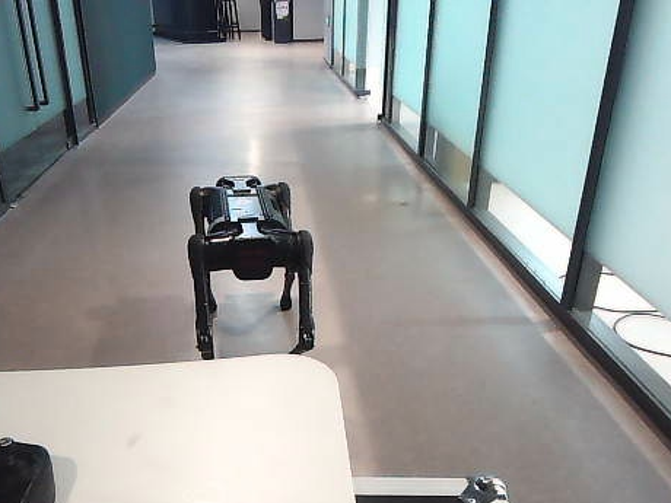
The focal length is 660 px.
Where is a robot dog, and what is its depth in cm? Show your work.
Pixel: (250, 239)
Endpoints: (192, 268), (311, 262)
Size in the image = sqrt((311 - 192)**2 + (268 - 262)**2) = 119 px
Actual size ~ 29.3 cm
Distance from the camera = focal length * actual size / size in the image = 660 * 29.3 / 119 = 162.5 cm
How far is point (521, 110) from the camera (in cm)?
234.6
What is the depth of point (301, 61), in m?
6.565
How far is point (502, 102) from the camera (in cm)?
251.1
